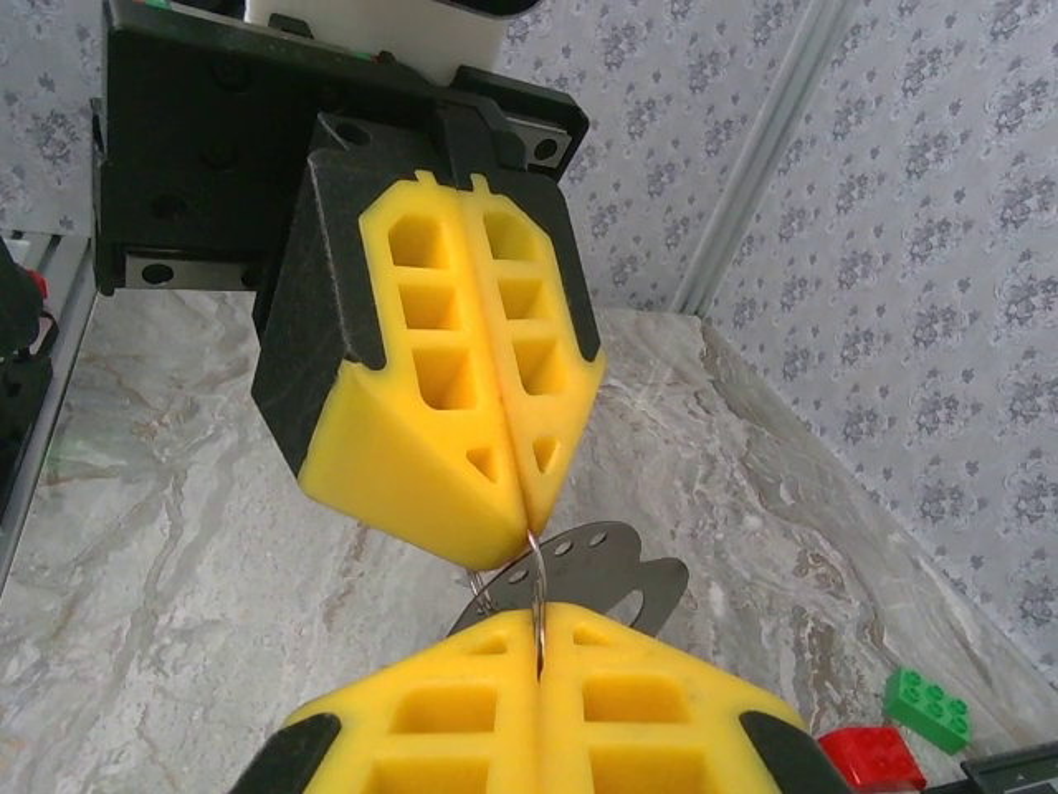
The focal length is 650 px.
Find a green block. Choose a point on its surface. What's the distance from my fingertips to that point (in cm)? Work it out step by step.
Where the fingertips would meet: pixel (538, 642), depth ~ 9.3 cm
Green block: pixel (919, 703), depth ~ 43.7 cm
Forward = object depth - fingertip depth = 43.7 - 9.3 = 34.4 cm
Right of the fingertips ~ 26.5 cm
Down from the fingertips ~ 17.4 cm
Straight-line distance = sqrt(forward**2 + right**2 + down**2) = sqrt(34.4**2 + 26.5**2 + 17.4**2) = 46.8 cm
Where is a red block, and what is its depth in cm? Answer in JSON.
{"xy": [872, 760], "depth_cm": 39.0}
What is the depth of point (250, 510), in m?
0.43
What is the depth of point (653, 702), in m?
0.07
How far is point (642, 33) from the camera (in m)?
0.70
